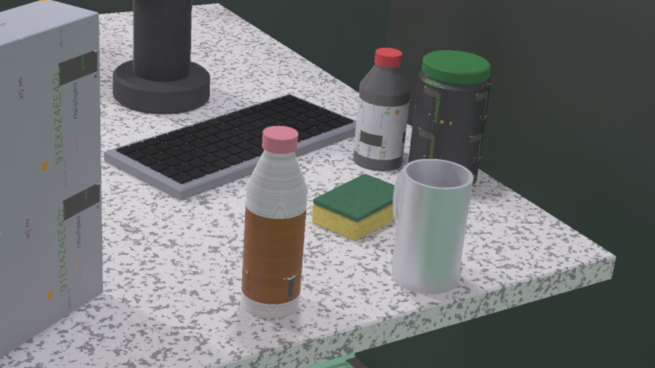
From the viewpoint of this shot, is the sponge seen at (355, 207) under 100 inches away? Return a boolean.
True
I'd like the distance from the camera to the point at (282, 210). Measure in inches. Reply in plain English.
It's 37.5 inches away.
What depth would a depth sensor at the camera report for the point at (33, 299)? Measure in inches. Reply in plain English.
Close to 36.6 inches.
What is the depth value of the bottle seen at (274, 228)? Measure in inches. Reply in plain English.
About 37.7 inches from the camera.
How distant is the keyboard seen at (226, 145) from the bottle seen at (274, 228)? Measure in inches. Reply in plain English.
~13.9 inches
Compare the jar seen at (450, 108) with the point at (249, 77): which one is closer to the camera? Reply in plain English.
Should be the jar seen at (450, 108).
